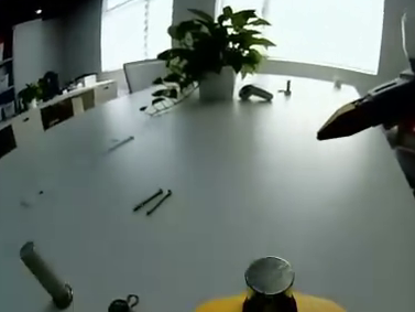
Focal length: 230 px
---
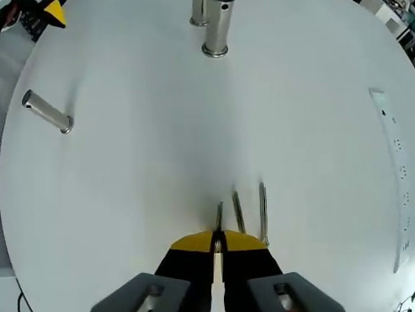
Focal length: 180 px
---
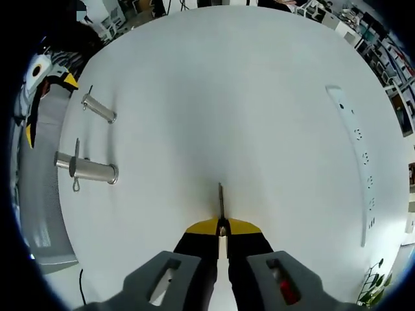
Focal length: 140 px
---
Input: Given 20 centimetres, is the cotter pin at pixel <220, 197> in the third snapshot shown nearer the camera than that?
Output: yes
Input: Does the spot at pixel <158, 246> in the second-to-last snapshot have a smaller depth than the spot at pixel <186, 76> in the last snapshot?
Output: yes
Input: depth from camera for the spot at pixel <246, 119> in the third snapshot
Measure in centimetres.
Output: 14.2 centimetres
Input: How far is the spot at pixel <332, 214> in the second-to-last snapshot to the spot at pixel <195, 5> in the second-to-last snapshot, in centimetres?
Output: 25.1 centimetres
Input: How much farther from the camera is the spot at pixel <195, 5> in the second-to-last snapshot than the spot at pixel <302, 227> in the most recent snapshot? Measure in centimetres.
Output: 2.6 centimetres
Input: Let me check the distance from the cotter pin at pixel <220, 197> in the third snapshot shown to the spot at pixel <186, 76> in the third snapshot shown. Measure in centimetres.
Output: 15.7 centimetres
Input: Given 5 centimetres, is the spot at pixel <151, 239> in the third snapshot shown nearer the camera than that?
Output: no
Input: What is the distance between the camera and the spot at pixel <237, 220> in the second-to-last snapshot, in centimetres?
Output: 12.4 centimetres
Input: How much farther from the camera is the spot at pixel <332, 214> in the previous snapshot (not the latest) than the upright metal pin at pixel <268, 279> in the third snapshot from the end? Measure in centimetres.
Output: 4.6 centimetres
